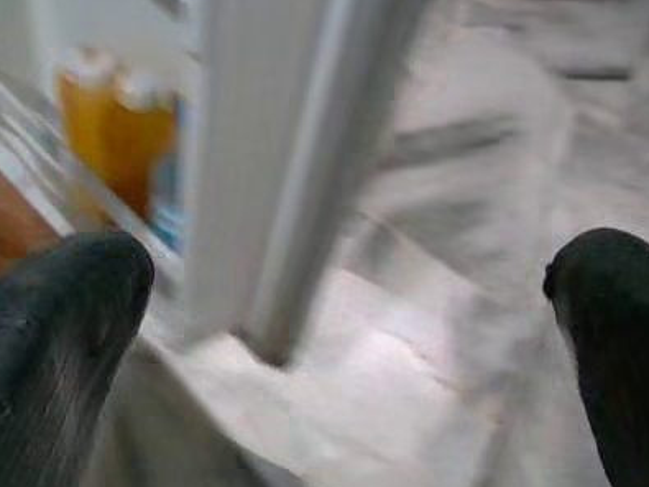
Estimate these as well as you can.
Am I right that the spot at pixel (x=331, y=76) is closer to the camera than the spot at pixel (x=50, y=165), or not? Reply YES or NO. YES
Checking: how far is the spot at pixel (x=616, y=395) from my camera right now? 8.7 cm
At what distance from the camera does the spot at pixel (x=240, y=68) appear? 32.4 cm
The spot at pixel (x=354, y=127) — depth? 38.1 cm
